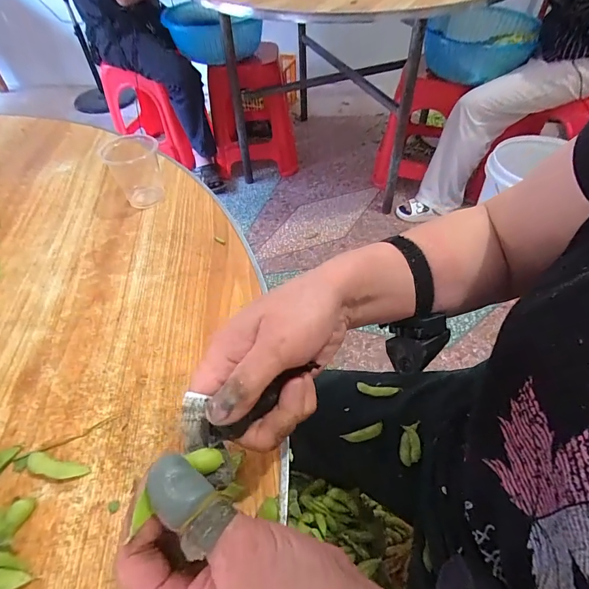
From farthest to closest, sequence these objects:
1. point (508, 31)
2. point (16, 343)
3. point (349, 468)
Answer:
point (508, 31) > point (349, 468) > point (16, 343)

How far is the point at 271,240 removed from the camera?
4.751 ft

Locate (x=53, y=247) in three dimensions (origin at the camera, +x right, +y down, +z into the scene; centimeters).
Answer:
(-26.5, -5.2, 41.3)

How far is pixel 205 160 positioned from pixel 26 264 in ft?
4.383

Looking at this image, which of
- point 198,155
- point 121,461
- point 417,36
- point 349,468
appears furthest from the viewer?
point 198,155

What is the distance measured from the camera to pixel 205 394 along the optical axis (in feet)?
0.707

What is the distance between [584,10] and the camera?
993 mm

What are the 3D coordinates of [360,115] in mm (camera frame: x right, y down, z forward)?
(369, -995, 2090)

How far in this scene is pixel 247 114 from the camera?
1.776 m

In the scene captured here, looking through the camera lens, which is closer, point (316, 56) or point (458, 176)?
point (458, 176)

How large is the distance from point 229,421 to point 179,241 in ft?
0.877

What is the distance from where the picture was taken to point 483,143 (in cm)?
129.2

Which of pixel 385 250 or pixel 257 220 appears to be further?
pixel 257 220

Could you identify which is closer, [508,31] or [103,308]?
[103,308]

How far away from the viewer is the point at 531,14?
1.277 meters

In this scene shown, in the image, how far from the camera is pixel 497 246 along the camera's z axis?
13.34 inches

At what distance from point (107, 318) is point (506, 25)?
158.5 cm

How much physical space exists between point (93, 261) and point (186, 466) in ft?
0.967

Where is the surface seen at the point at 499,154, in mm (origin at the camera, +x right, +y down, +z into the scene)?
(620, -424, 1140)

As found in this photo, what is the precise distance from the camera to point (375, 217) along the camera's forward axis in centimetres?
151.8

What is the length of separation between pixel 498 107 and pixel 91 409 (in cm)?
139.4

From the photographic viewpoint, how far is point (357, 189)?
1644 mm

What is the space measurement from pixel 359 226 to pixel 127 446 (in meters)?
1.344
